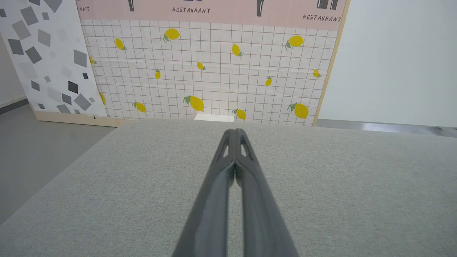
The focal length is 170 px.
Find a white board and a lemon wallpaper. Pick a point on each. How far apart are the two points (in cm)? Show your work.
White board: at (392, 85), depth ≈ 104.3 cm
Lemon wallpaper: at (178, 69), depth ≈ 92.2 cm
Gap in the image plane ≈ 128.7 cm
Depth gap = 104.3 - 92.2 = 12.1 cm
Distance = √(gap in the image plane² + depth gap²) = √(128.7² + 12.1²) = 129.3 cm
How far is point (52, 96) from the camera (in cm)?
107.5
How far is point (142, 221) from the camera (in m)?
0.230
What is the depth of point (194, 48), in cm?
86.3
